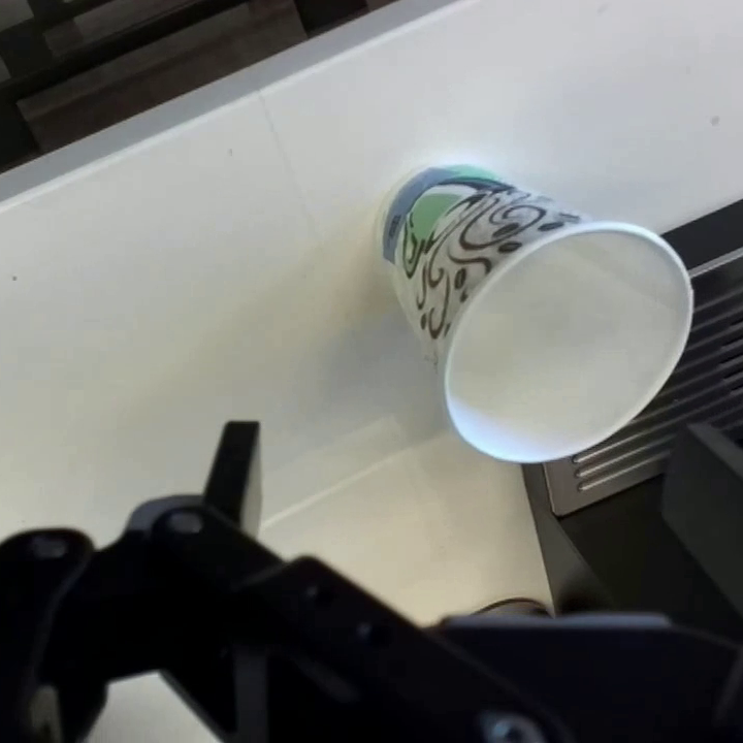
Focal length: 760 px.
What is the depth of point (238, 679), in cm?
9.8
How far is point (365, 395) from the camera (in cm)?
38.6
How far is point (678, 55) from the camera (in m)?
0.325
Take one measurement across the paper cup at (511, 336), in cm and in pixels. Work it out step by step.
Physical size ≈ 8.4 cm
Endpoints: (472, 444), (559, 204)
Size in the image = sqrt((559 - 472)^2 + (444 - 204)^2) = 255 px
